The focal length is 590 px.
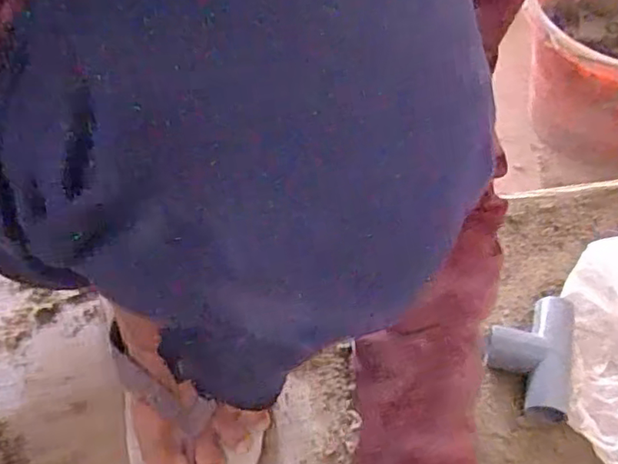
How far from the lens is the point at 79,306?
0.549m

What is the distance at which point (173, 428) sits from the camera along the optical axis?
0.447 meters

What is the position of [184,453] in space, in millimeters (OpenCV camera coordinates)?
(-87, 159, 440)

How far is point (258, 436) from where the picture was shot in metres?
0.457

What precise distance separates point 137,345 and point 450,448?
0.928 ft

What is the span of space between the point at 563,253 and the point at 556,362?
11.4cm

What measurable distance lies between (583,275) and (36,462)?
42.4 centimetres

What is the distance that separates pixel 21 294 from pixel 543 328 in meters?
0.440

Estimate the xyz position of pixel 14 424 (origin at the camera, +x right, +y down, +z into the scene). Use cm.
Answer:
(-21.7, 14.6, 48.7)

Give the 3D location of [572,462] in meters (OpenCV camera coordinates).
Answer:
(0.163, 0.144, 0.342)

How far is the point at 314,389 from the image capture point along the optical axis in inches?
19.29

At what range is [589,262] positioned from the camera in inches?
15.76

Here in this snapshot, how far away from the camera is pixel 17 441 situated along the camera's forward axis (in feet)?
1.567

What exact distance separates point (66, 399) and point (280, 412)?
6.55 inches

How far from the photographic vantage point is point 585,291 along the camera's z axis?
1.322 ft

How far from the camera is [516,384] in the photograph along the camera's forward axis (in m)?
0.374

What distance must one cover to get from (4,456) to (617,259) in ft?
1.522

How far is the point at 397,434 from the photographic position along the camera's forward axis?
264 millimetres
